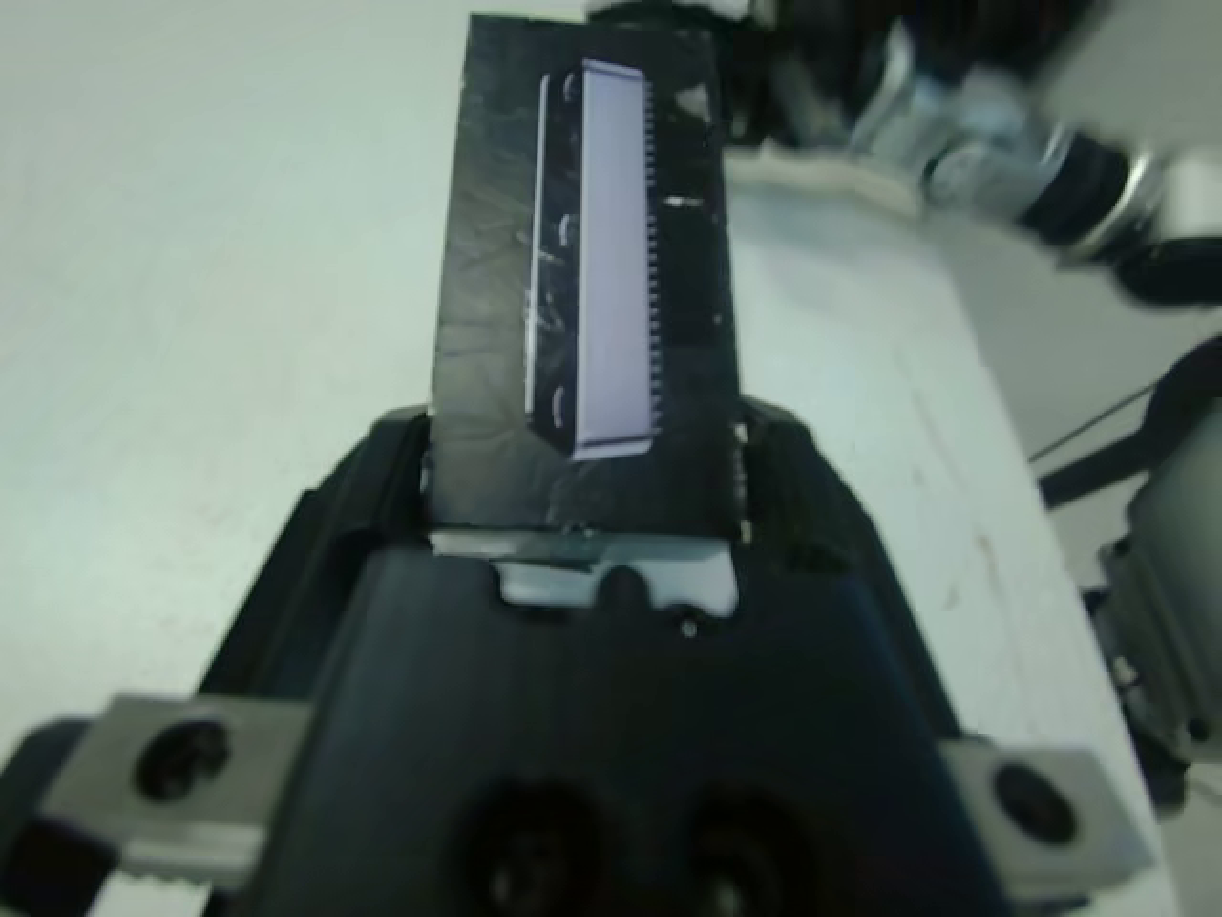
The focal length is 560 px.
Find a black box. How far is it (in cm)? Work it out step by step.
Pixel: (587, 367)
Opposite edges: (443, 272), (730, 282)
Size in the image = sqrt((730 - 443)^2 + (282 - 272)^2) = 287 px
Real size: about 5.5 cm
Distance = focal length * real size / size in the image = 560 * 5.5 / 287 = 10.7 cm
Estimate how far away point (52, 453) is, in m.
0.16
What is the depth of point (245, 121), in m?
0.27
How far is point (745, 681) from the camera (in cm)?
5.0
